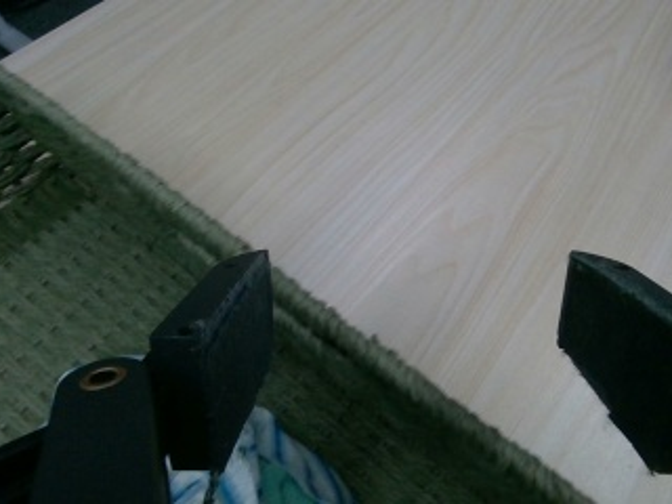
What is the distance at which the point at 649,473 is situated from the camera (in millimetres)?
201

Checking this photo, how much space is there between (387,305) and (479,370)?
0.059 metres

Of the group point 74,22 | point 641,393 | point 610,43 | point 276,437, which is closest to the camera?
point 641,393

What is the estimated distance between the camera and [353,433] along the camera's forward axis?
21.5cm

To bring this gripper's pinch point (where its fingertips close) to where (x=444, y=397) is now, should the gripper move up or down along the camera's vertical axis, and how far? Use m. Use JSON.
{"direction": "down", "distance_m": 0.030}

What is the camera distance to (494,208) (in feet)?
0.903

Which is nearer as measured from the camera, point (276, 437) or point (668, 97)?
point (276, 437)

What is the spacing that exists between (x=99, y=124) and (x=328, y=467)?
272mm

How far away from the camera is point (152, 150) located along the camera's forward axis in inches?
12.34

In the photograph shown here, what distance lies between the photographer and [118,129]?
0.324 m

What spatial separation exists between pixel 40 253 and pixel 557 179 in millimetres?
313

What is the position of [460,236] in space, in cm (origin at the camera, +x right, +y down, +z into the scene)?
(7.5, -0.9, 26.8)

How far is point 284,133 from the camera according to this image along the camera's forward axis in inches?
12.33

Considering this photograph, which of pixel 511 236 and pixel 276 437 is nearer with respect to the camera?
pixel 276 437

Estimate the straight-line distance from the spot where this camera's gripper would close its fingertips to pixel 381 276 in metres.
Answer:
0.148

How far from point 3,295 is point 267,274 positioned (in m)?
0.232

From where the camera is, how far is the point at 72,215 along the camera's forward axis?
28.2 centimetres

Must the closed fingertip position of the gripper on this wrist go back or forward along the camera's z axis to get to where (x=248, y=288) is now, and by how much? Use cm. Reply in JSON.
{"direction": "back", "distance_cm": 2.5}

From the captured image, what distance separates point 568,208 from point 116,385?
275mm

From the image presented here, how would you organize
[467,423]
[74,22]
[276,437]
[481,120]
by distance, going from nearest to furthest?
1. [467,423]
2. [276,437]
3. [481,120]
4. [74,22]

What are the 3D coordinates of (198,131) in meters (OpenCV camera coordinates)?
(-0.093, -0.082, 0.318)

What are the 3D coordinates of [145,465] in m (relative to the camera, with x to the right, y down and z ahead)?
(-0.021, 0.023, 0.052)

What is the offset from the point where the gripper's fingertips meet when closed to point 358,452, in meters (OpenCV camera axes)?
(-0.010, 0.087, 0.100)

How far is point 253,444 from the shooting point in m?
0.187

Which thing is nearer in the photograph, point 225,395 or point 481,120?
point 225,395

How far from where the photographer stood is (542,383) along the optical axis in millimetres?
225

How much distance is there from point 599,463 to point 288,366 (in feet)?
0.516
